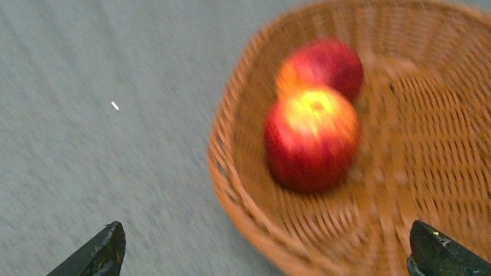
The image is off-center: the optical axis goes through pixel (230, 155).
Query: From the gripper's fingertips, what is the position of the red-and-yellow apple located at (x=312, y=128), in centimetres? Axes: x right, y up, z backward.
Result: [4.3, 3.8, -11.2]
